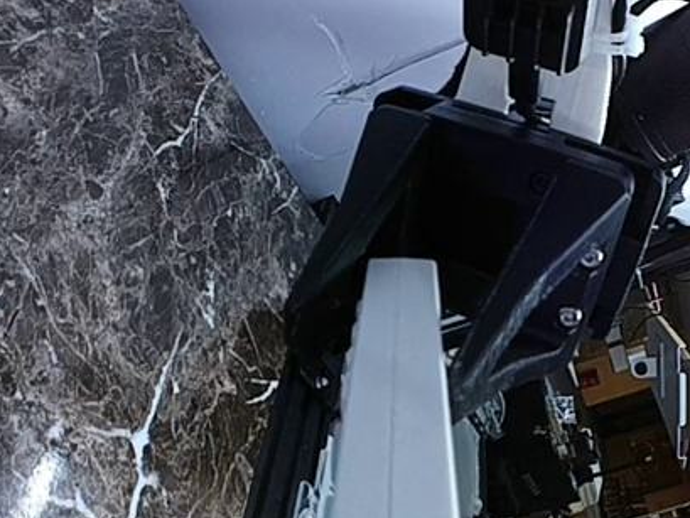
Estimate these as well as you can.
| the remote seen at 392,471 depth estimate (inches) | 3.5 |
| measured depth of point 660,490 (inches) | 170.3 |
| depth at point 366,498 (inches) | 3.2 |
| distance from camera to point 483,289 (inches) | 7.4 |
